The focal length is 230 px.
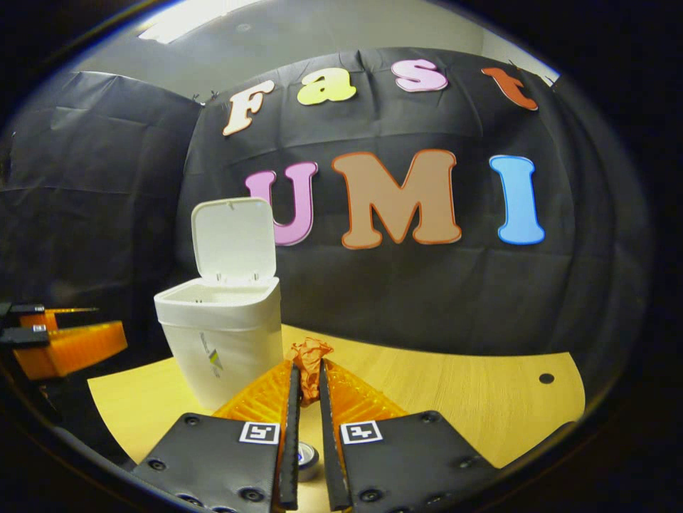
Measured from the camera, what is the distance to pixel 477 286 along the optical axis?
0.558m

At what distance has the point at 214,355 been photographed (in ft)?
0.862

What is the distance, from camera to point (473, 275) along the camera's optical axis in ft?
1.839

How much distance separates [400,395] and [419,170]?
61.5cm

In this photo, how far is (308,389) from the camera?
112 millimetres

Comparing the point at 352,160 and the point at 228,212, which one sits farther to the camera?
the point at 352,160

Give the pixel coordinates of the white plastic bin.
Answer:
[221, 342]

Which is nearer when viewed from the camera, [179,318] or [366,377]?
[179,318]

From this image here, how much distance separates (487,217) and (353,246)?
39.6cm

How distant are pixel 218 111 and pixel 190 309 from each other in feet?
3.654

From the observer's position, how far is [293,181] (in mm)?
725

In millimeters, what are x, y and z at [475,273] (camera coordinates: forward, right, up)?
(558, 364, -40)

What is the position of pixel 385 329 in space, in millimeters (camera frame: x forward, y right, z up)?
(667, 138, -243)

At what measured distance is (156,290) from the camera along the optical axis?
0.839m

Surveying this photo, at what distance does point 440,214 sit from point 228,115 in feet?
3.285

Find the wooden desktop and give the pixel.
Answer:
(469, 399)

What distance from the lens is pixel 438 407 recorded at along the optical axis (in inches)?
12.92

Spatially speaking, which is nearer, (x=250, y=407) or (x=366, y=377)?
(x=250, y=407)

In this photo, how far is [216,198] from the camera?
0.821m
